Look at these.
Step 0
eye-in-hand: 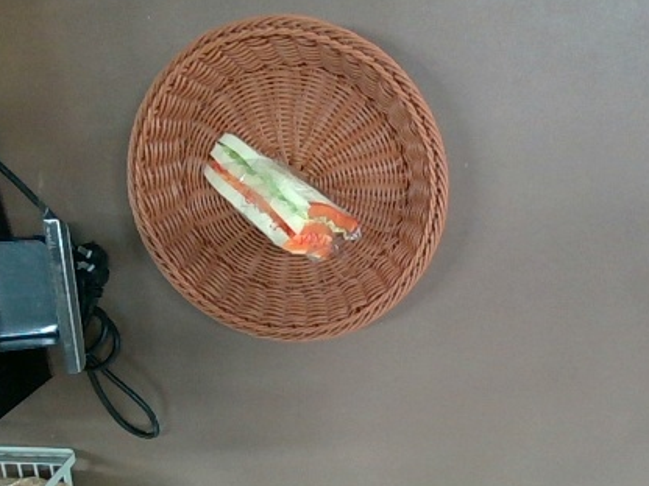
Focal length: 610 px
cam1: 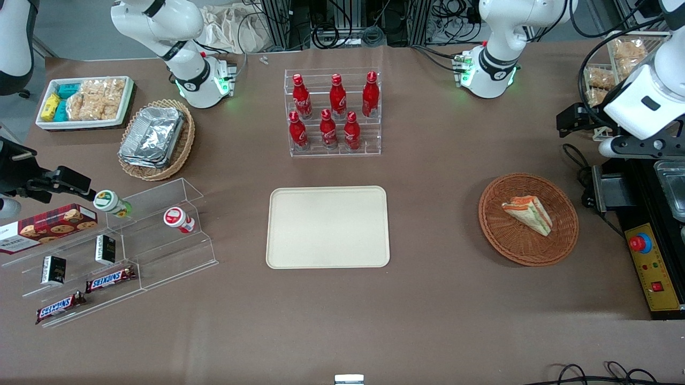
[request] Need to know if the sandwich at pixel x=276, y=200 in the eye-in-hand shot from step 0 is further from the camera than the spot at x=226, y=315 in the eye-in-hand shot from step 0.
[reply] No.
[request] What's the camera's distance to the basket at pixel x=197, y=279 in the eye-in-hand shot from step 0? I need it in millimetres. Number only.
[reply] 603
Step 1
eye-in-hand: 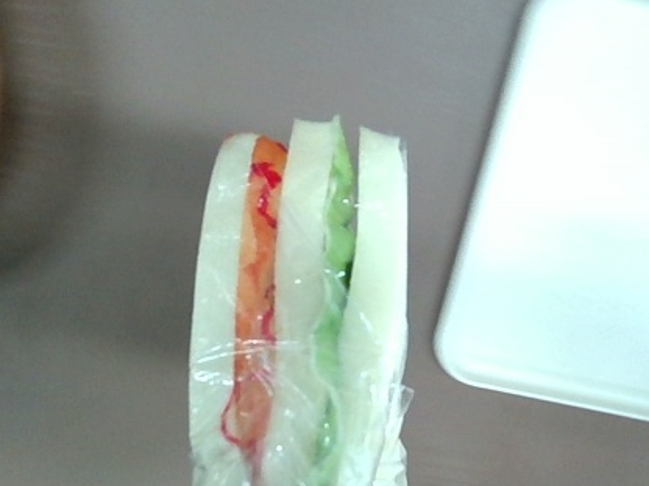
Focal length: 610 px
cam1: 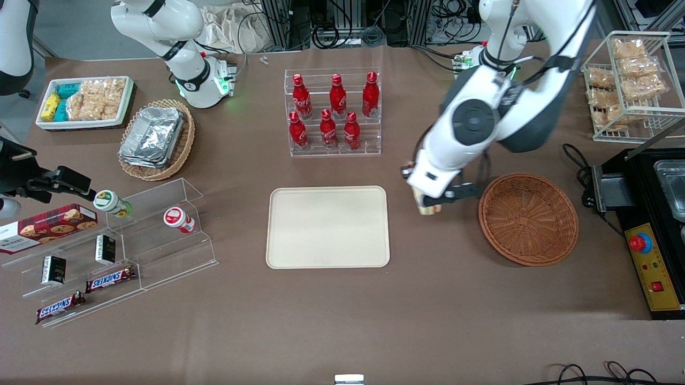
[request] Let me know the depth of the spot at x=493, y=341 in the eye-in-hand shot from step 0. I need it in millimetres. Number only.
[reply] 624
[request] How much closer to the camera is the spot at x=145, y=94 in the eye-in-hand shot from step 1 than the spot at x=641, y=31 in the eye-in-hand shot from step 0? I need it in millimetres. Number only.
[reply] 151
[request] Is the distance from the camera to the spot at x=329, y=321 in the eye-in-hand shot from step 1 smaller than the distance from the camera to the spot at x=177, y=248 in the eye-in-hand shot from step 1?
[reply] Yes.
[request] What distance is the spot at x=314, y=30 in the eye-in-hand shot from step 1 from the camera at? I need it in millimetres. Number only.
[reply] 368
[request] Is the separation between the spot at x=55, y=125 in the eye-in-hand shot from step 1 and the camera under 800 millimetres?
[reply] Yes.
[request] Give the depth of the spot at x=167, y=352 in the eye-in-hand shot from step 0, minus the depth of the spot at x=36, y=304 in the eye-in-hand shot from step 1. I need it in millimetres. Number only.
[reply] 245
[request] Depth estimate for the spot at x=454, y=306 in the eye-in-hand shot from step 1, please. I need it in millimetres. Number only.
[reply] 398
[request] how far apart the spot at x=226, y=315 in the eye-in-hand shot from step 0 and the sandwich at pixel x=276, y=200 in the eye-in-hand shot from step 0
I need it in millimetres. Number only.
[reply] 151
